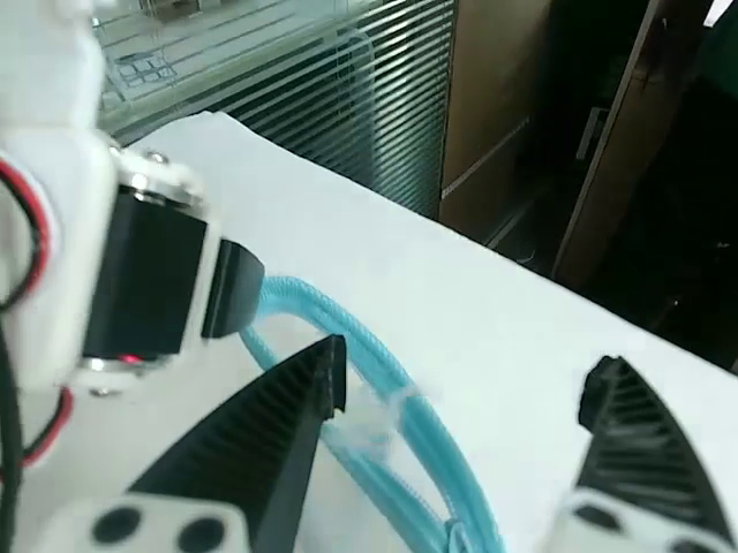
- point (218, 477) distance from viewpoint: 0.085 meters
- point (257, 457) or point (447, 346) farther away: point (447, 346)
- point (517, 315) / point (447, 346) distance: 0.069 meters
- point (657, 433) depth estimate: 0.095 meters
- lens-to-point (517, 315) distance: 0.432 meters
